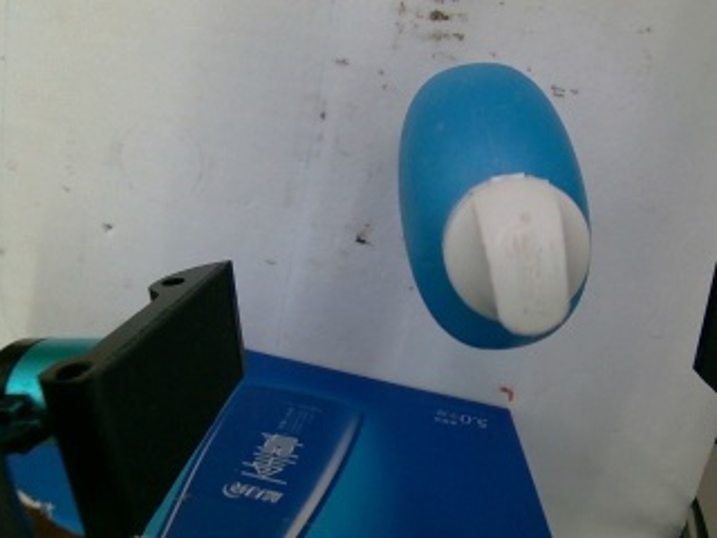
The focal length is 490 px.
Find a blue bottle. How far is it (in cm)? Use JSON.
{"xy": [494, 198], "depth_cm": 10.5}
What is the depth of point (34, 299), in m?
0.304
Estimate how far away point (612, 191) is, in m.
0.293
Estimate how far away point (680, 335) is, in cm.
31.0
